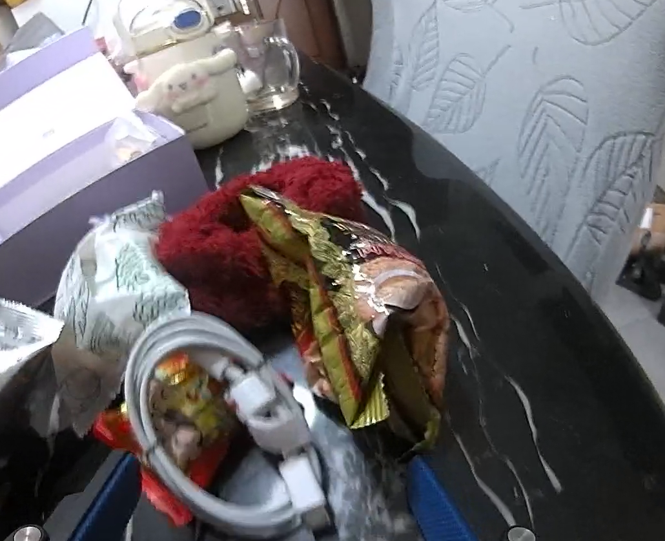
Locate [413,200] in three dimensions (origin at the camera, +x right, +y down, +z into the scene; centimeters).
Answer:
(5.0, -4.4, 24.0)

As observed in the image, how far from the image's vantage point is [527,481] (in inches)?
4.20

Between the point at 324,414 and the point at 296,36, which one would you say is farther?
the point at 296,36

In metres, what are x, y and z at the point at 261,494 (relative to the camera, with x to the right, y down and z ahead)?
(-0.023, 0.074, 0.116)

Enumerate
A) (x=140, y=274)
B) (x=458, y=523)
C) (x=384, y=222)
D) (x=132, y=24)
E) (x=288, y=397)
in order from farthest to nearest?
1. (x=132, y=24)
2. (x=384, y=222)
3. (x=140, y=274)
4. (x=288, y=397)
5. (x=458, y=523)

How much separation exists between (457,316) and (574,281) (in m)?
0.07

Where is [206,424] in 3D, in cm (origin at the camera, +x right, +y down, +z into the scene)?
(-4.0, 4.9, 11.6)

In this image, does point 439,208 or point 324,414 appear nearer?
point 324,414

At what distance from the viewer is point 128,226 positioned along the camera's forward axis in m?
0.17

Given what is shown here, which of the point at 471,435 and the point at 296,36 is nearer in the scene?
the point at 471,435

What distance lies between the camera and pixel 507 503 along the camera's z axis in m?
0.10

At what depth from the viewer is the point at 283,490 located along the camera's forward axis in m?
0.12

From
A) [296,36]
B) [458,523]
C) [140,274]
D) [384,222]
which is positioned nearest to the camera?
[458,523]

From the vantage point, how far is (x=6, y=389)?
0.11m

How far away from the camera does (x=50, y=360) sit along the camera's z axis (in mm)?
127

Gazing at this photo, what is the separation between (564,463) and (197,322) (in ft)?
0.44

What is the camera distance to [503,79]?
1.152 feet

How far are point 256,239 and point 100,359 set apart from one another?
0.262 feet

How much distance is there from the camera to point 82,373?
137mm

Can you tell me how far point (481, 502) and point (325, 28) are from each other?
4.14 m

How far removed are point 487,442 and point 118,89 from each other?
20.51 inches

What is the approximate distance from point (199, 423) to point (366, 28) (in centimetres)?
368.4

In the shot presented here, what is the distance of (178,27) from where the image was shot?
289 mm
